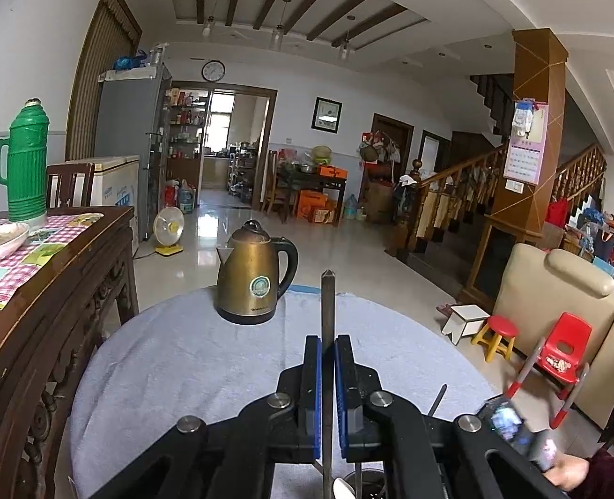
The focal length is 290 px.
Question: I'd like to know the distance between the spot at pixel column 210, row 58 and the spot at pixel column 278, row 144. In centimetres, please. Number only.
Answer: 190

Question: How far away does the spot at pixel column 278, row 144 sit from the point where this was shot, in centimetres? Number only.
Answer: 451

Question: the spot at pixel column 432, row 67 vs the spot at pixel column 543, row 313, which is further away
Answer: spot at pixel column 432, row 67

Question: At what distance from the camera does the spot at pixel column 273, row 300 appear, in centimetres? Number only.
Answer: 69

